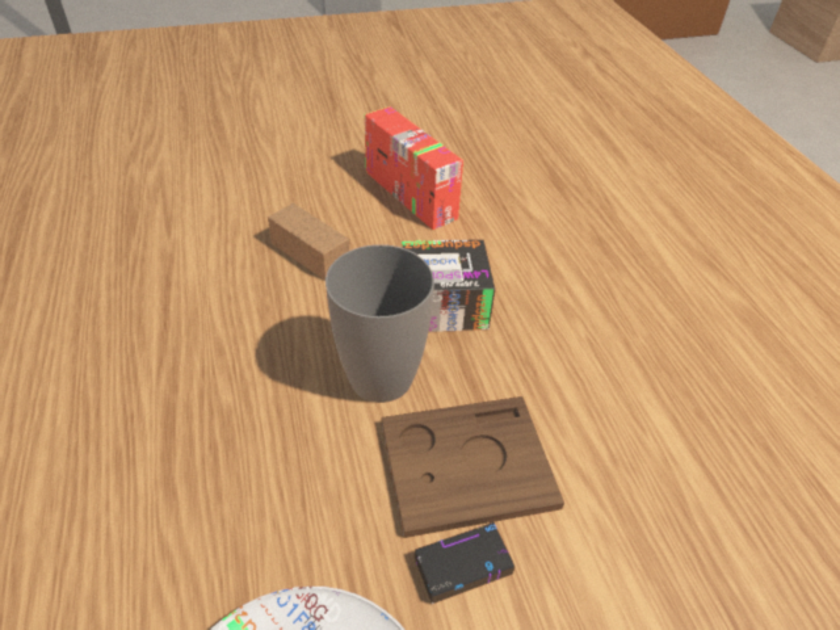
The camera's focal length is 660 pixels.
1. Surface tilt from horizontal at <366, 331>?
Around 89°
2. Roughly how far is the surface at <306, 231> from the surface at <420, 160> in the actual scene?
Around 12.5 centimetres
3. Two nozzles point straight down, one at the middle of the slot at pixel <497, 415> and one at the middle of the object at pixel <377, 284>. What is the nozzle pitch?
Around 9.5 centimetres
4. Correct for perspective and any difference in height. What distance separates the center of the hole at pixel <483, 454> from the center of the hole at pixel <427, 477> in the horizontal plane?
Around 4.4 centimetres
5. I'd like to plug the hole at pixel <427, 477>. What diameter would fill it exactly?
Around 0.9 centimetres
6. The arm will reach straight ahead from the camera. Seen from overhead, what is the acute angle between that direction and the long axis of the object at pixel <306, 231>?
Around 50°
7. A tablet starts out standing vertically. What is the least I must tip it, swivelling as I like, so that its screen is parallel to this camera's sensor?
Around 45°
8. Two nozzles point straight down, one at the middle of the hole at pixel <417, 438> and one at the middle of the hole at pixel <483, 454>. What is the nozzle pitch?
Around 4.7 centimetres
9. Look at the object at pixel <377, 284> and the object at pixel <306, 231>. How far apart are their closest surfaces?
Around 9.0 centimetres
